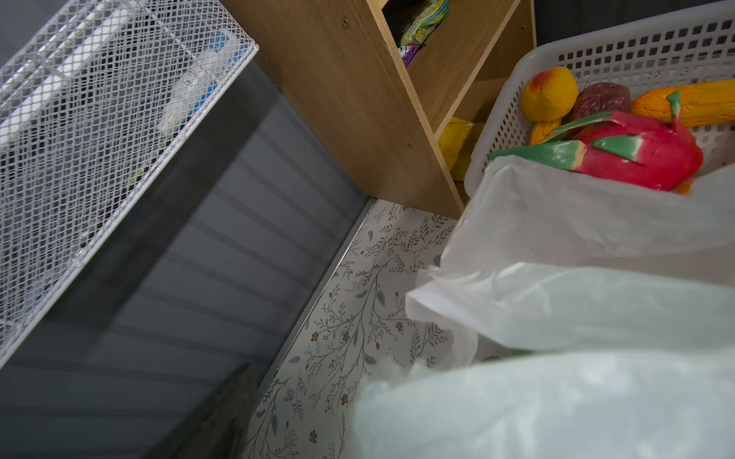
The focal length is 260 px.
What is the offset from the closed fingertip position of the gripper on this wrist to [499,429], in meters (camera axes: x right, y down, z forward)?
(0.042, 0.007, -0.014)

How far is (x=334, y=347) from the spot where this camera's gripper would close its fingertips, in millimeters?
407

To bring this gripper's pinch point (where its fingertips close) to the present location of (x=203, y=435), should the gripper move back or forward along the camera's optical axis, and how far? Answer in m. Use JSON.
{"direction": "back", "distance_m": 0.029}

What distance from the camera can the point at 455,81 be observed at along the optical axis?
360mm

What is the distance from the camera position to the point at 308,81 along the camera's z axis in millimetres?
365

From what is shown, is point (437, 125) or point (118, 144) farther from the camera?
point (437, 125)

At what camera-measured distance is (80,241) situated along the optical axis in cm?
23.3

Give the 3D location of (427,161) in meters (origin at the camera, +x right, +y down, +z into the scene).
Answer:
(0.082, -0.089, 0.358)

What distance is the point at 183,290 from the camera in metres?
0.410

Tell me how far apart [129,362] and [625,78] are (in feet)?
2.635

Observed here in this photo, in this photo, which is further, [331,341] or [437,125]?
[331,341]

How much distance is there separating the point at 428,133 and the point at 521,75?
0.664 ft

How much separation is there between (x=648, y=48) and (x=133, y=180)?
605mm

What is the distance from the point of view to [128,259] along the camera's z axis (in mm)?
355

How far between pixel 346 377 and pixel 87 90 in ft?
1.483

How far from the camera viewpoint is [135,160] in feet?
0.835

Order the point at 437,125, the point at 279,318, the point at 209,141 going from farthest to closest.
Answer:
1. the point at 279,318
2. the point at 209,141
3. the point at 437,125

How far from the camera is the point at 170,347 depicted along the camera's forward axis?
416 mm

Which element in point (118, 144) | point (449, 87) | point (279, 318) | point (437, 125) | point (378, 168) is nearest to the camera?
point (118, 144)

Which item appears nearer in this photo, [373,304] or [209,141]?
[209,141]

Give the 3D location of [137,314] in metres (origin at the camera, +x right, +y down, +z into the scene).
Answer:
(-0.338, 0.116, 0.377)

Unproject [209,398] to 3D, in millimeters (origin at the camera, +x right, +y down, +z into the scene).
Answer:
(-296, 296, 482)

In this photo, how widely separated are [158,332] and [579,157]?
62.1 centimetres

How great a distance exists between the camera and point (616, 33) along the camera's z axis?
1.077 ft

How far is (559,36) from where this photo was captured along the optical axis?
1.555 ft

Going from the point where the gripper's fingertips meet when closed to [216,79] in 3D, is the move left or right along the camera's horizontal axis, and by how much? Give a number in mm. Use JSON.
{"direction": "left", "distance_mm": 157}

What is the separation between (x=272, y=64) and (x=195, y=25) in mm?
139
